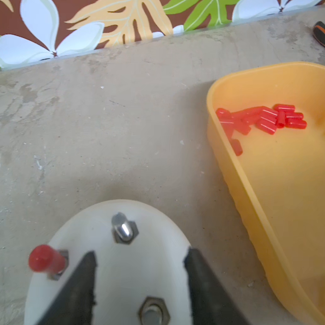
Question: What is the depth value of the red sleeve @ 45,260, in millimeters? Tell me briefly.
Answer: The camera sees the red sleeve @ 45,260 at a depth of 99 mm.

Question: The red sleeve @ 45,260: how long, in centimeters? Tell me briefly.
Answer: A ruler laid along the red sleeve @ 45,260 would read about 2.0 cm.

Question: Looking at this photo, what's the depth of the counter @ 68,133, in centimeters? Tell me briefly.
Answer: Seen from the camera, the counter @ 68,133 lies at a depth of 31.0 cm.

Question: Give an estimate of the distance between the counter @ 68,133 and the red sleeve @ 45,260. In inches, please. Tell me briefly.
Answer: The segment joining the counter @ 68,133 and the red sleeve @ 45,260 has a length of 9.0 in.

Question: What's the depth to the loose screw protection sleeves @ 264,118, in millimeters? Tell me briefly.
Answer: The loose screw protection sleeves @ 264,118 appears at a camera distance of 283 mm.

